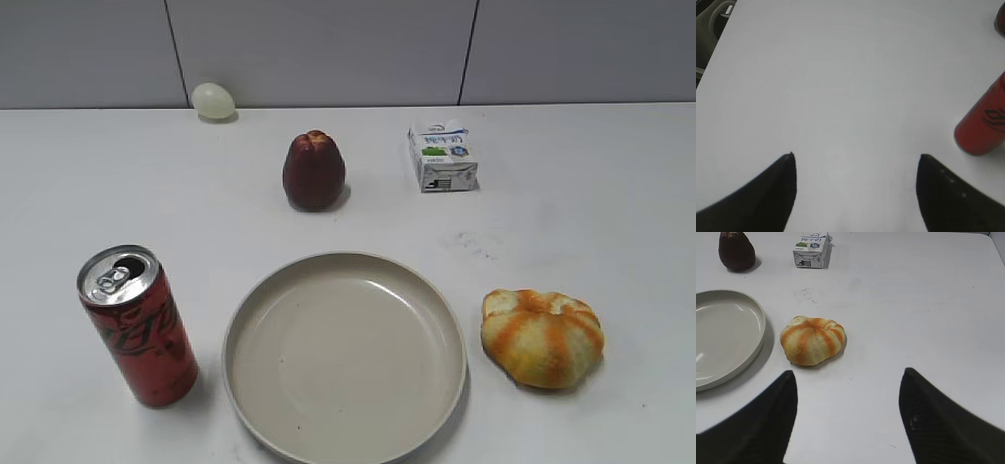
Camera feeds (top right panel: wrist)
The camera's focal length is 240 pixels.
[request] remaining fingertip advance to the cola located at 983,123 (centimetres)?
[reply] About 14.1 centimetres.
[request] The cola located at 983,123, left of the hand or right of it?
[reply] Right.
